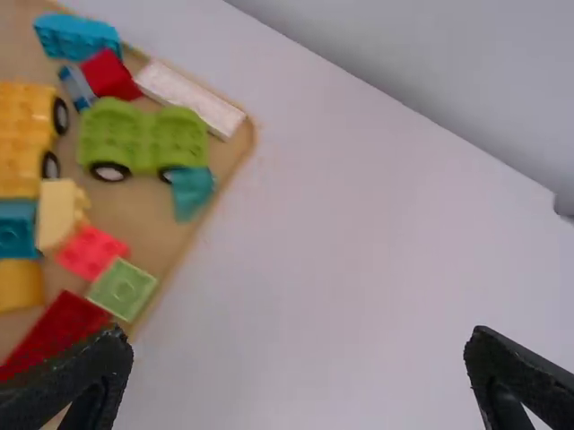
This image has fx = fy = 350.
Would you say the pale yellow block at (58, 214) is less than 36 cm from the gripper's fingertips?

Yes.

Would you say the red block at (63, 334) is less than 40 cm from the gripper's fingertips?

Yes.

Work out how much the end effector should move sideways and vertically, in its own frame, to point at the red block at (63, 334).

Left: 14.2 cm, down: 8.5 cm.

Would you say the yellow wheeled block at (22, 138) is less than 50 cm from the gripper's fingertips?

Yes.

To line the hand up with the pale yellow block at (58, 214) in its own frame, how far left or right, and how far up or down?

Left: 15.5 cm, down: 2.5 cm.

